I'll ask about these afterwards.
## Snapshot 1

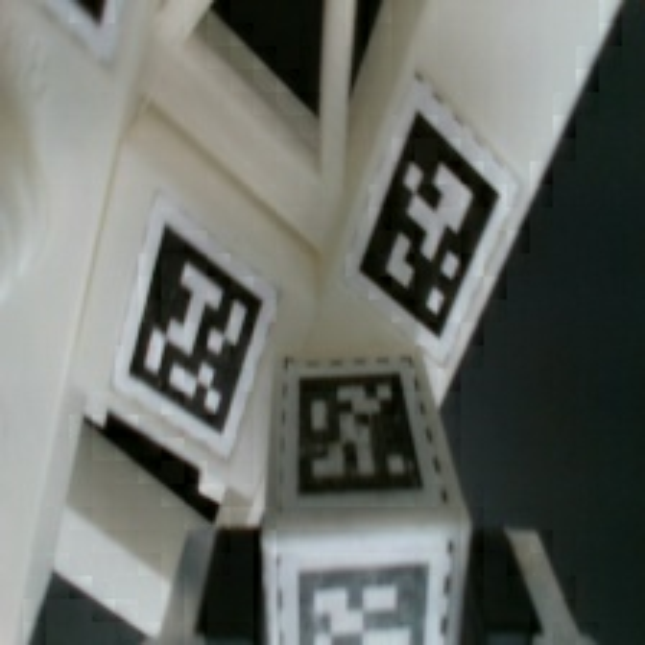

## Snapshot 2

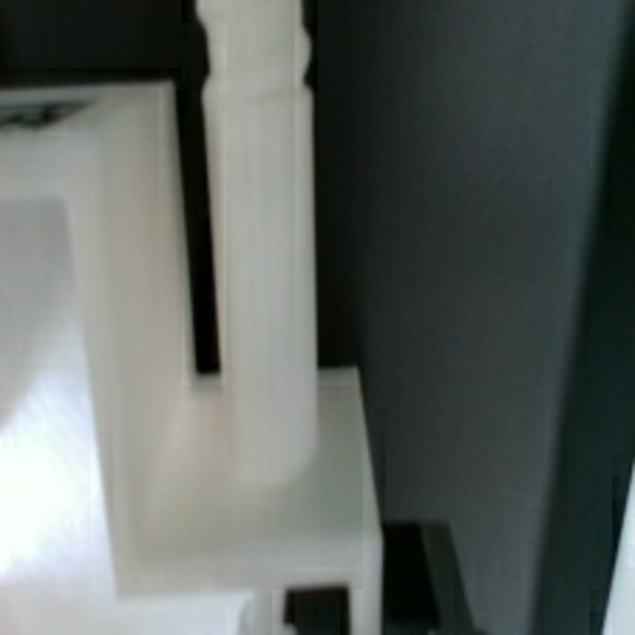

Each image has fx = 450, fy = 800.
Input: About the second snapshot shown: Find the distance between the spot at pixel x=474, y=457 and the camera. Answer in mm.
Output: 100
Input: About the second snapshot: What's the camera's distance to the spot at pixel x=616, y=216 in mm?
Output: 91
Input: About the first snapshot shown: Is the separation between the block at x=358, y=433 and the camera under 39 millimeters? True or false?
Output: false
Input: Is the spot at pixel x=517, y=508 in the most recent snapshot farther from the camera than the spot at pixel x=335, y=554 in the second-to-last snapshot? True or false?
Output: true
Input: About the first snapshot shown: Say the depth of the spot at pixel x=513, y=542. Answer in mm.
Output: 78
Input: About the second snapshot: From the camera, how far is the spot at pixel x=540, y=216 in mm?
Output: 90
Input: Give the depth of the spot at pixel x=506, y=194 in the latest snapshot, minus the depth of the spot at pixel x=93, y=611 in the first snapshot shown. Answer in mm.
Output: -144
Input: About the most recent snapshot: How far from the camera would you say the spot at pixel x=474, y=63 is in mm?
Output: 82
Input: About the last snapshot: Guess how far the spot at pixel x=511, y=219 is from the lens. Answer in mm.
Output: 89
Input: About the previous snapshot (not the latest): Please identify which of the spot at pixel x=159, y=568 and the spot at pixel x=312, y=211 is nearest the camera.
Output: spot at pixel x=312, y=211
